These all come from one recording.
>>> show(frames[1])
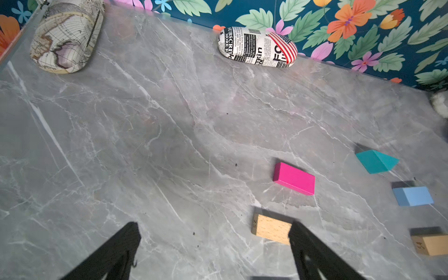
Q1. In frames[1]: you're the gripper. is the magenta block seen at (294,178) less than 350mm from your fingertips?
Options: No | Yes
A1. Yes

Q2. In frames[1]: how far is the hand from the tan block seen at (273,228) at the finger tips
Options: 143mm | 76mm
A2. 143mm

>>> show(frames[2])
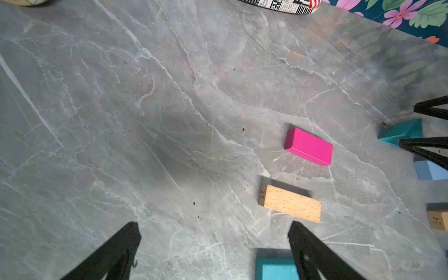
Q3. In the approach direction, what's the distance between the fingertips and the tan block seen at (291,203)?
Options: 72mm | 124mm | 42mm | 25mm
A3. 72mm

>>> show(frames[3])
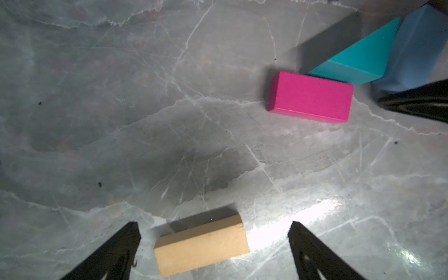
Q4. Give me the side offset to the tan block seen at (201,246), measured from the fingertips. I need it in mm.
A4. 14mm left

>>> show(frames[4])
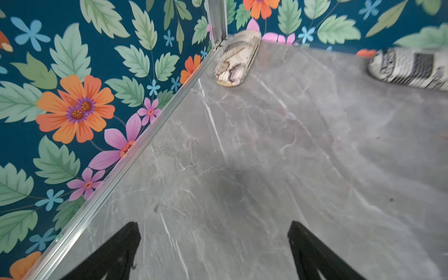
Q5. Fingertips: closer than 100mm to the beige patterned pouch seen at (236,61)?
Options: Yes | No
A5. No

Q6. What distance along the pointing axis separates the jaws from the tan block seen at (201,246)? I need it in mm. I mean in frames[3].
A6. 15mm

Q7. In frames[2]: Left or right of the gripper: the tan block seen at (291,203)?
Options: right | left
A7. right

